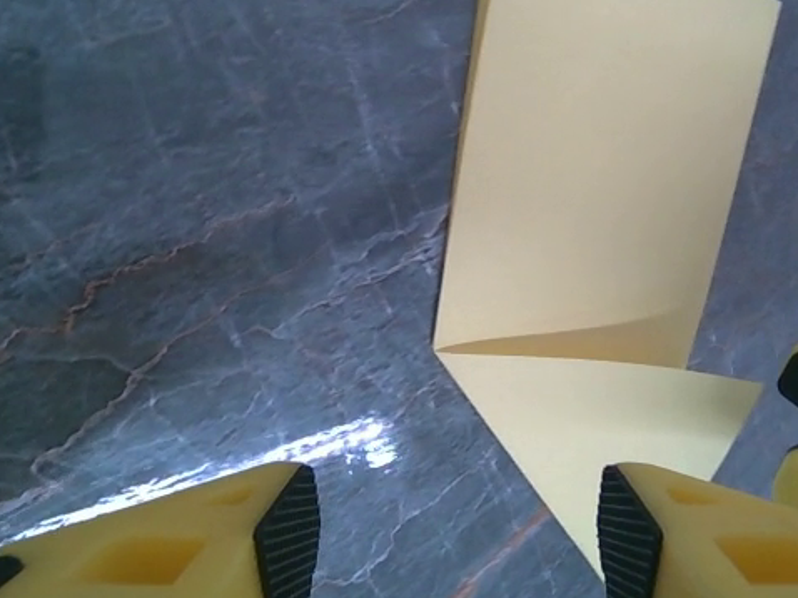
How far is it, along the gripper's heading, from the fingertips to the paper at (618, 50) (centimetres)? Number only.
10.1
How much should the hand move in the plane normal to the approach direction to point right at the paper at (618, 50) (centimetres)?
4.0 right, 4.5 up
